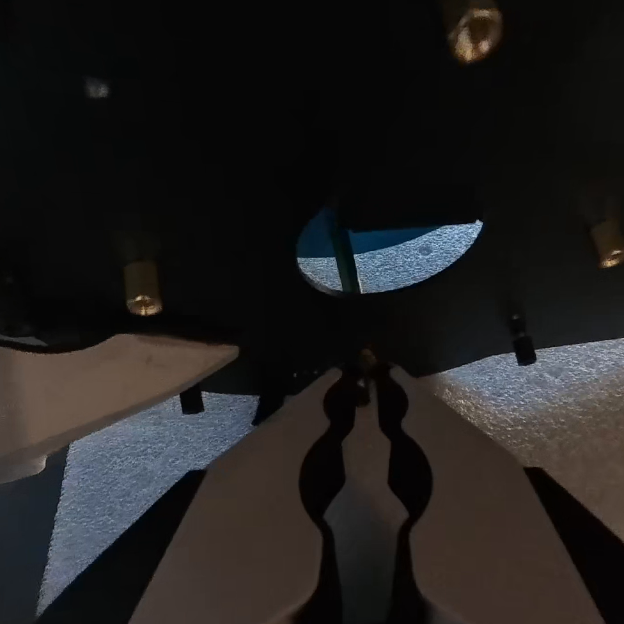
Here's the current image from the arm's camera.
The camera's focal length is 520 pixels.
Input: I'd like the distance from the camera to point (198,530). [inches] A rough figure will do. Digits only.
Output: 3
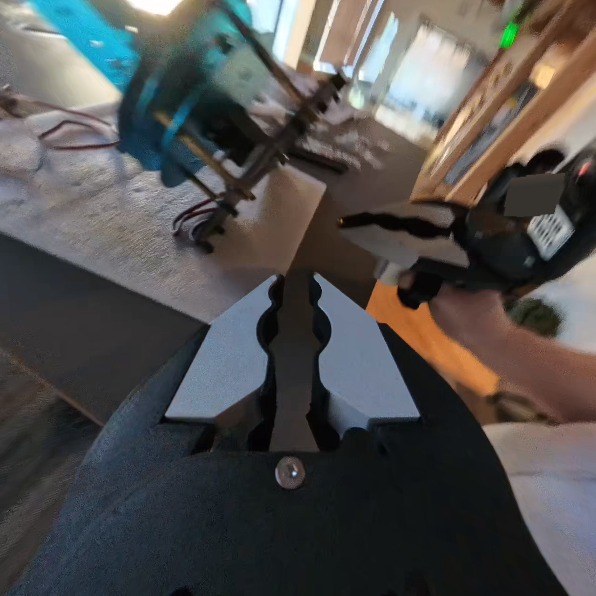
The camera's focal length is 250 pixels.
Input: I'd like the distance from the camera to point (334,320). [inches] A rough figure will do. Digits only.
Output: 4
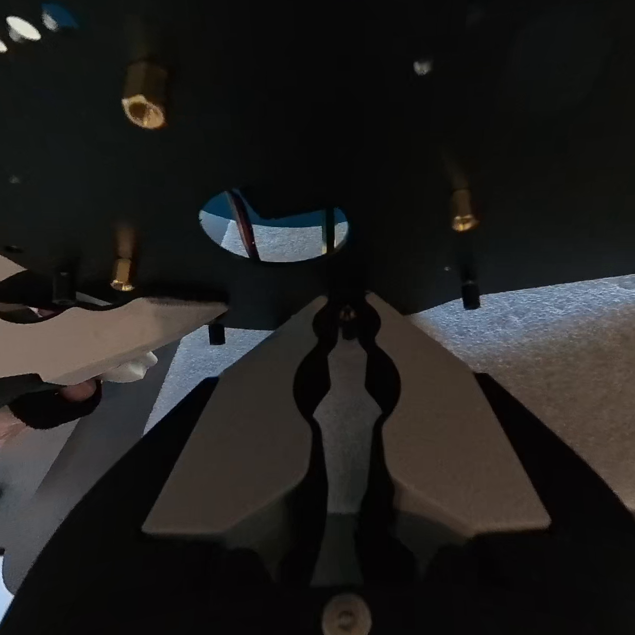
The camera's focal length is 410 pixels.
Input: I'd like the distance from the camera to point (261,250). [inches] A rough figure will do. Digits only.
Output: 7
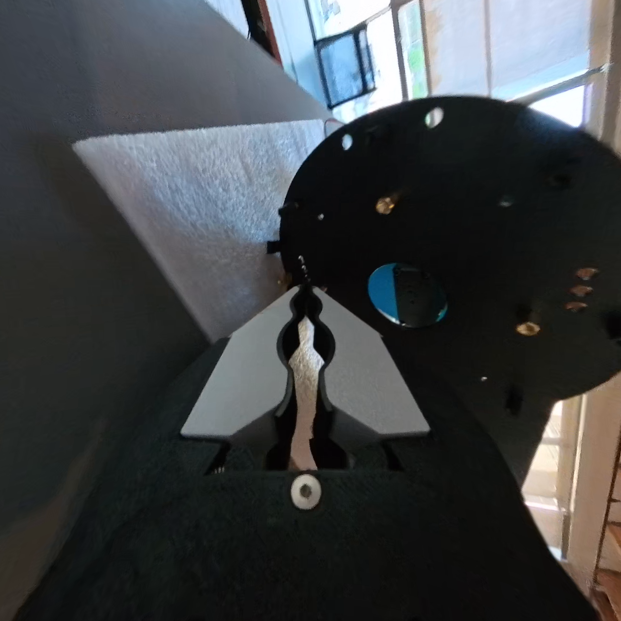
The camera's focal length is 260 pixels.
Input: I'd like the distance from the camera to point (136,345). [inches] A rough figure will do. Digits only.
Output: 3
